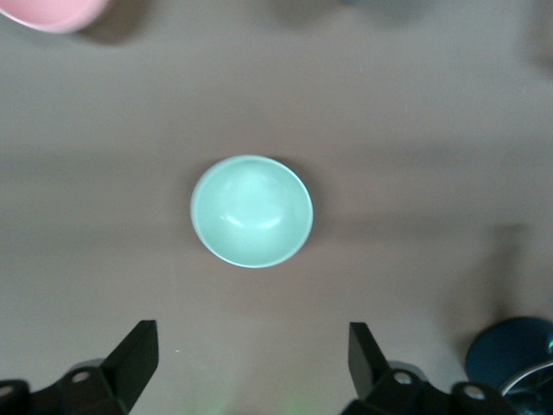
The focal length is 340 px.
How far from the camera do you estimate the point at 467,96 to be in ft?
1.247

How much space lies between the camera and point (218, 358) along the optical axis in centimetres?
52.3

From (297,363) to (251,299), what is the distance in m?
0.140

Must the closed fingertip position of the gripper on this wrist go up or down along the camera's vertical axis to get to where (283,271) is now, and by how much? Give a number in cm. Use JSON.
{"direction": "down", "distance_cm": 2.8}

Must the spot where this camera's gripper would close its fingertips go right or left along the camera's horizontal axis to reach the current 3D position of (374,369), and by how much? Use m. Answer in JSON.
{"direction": "right", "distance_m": 0.044}

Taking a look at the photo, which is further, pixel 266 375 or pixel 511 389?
pixel 266 375

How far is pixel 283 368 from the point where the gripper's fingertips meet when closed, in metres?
0.416

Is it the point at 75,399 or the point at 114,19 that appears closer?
the point at 75,399

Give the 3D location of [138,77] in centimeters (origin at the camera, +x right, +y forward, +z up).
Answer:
(-15.8, 37.5, 14.8)

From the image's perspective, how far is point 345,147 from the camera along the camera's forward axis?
40.3 centimetres

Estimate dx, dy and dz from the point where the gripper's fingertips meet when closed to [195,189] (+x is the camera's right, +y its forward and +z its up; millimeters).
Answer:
(-87, 230, 82)

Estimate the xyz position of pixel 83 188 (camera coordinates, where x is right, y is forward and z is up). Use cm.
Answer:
(-24.9, 42.3, 2.7)

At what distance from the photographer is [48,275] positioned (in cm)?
46.9

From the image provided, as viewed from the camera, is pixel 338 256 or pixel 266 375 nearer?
pixel 338 256

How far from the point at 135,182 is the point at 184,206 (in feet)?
0.220

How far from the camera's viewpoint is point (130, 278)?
0.471 m

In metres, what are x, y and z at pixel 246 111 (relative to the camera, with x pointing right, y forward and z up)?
(-0.037, 0.389, 0.113)

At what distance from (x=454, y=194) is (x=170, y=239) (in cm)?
37.5

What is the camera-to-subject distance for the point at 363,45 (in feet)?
1.189

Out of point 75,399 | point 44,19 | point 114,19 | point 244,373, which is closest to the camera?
point 75,399

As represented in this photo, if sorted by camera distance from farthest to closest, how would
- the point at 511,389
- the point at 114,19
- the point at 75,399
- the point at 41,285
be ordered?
the point at 41,285, the point at 511,389, the point at 114,19, the point at 75,399

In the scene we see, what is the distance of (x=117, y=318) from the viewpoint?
1.629 ft

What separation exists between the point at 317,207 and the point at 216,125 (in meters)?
0.161

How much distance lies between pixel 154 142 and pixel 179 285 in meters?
0.204

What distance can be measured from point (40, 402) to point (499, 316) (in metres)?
0.568

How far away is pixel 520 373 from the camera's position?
410 mm

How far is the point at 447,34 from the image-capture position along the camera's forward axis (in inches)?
14.08
